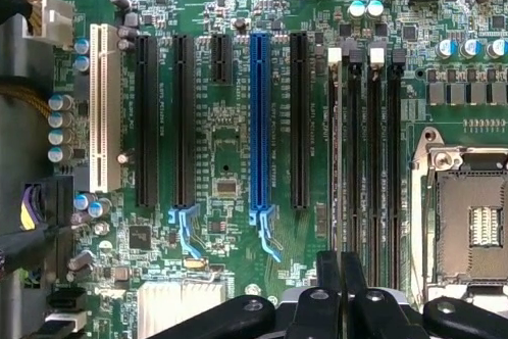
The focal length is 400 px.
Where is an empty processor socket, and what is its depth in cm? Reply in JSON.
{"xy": [485, 225], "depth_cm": 20.7}
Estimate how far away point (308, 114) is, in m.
0.212
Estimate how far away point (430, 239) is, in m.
0.209
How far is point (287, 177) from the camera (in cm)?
21.3
